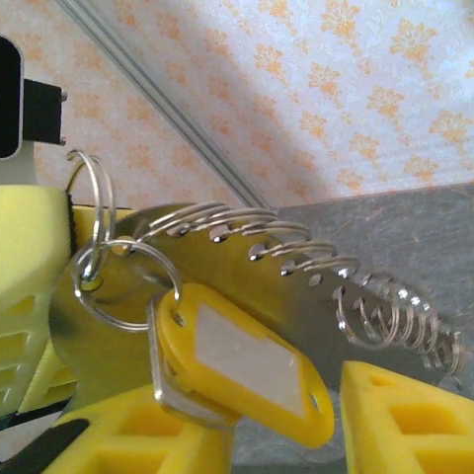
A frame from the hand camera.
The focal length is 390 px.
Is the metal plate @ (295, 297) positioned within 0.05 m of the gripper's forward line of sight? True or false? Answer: true
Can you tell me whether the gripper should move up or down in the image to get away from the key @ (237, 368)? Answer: down
